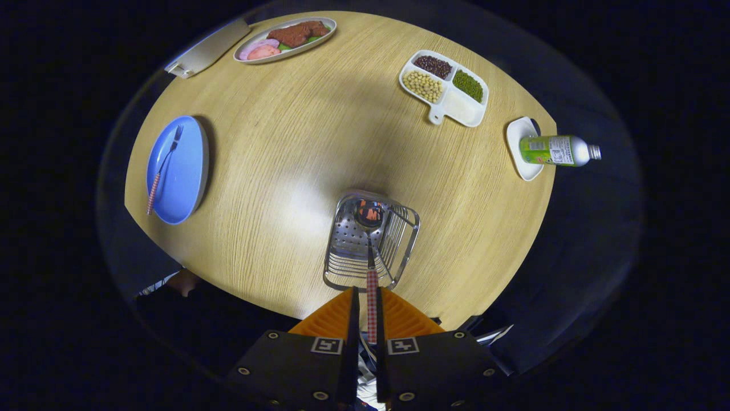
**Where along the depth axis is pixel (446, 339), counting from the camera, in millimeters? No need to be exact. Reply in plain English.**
Pixel (446, 339) is at a depth of 61 millimetres.

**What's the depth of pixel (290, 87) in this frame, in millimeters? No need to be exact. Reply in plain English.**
The camera sees pixel (290, 87) at a depth of 194 millimetres.

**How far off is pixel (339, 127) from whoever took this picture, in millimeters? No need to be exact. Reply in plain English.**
Pixel (339, 127) sits 220 millimetres from the camera.

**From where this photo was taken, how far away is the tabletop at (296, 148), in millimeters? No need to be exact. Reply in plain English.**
As far as I can tell, the tabletop at (296, 148) is 222 millimetres from the camera.

